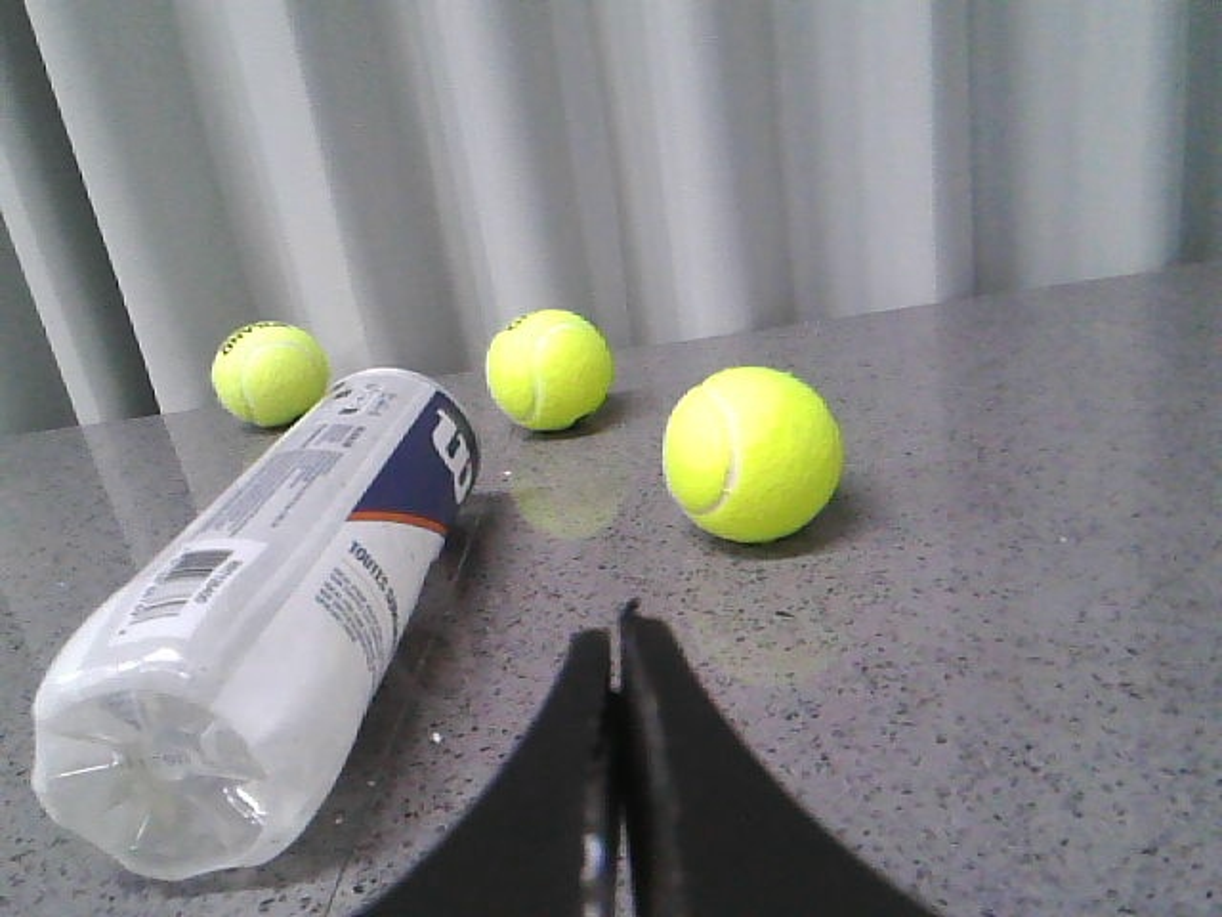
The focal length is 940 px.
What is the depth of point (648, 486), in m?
0.427
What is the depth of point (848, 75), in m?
0.616
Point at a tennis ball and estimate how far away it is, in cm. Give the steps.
Position in the image: (753, 453)
Edges: (663, 454), (842, 454)
Size in the image = 842 − 663 = 179 px
True size ≈ 6.6 cm
Depth = focal length × true size ÷ size in the image = 940 × 6.6 ÷ 179 = 34.7 cm
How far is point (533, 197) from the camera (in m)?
0.634
